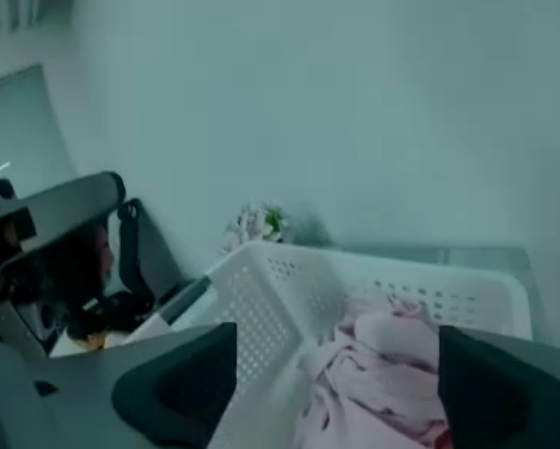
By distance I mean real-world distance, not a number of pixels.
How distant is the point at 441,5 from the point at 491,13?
3.34 inches

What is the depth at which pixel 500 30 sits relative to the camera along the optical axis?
193 millimetres

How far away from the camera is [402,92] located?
1.179 ft

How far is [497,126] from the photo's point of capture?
279 millimetres

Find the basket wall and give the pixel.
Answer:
(263, 324)

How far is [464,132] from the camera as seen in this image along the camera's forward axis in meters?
0.32

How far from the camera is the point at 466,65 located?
0.26m

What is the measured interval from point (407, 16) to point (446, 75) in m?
0.13

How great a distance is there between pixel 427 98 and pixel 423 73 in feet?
0.15

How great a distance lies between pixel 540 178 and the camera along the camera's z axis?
26.3 centimetres

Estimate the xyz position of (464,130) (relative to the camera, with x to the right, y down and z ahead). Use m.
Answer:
(0.334, -0.173, 0.323)

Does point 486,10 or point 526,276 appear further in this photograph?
point 526,276

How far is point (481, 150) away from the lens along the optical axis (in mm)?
319

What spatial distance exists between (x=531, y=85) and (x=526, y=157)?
0.434 feet

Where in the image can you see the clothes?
(362, 420)

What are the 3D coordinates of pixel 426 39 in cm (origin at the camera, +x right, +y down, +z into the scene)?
(23.6, -32.3, 28.0)

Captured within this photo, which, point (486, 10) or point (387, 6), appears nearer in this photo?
point (486, 10)

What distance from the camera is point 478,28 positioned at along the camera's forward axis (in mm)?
215
